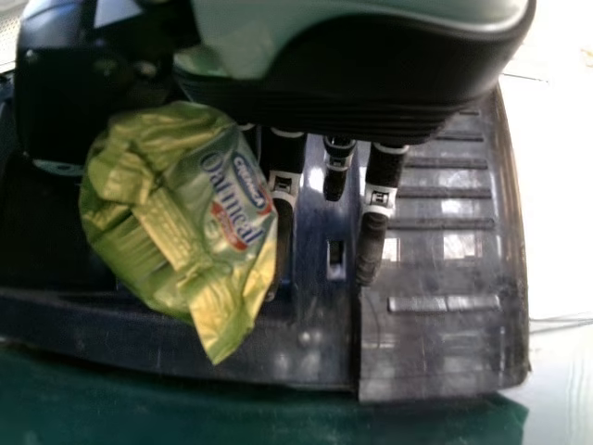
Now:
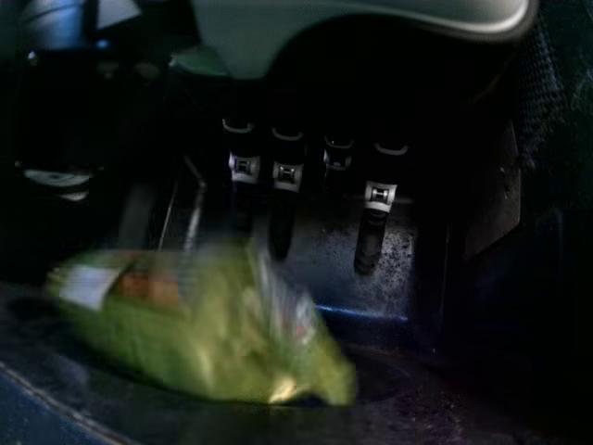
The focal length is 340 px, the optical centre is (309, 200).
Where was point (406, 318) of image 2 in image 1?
[289, 283]
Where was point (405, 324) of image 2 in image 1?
[289, 287]
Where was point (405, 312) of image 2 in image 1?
[288, 280]
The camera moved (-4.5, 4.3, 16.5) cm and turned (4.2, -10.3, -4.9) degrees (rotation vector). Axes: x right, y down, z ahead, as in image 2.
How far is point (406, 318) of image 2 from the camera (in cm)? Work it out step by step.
In image 1: (289, 283)
Lens distortion: too large to triangulate
Estimated depth: about 29.3 cm
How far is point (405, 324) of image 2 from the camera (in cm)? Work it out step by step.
In image 1: (289, 287)
Lens distortion: too large to triangulate
Estimated depth: about 29.0 cm
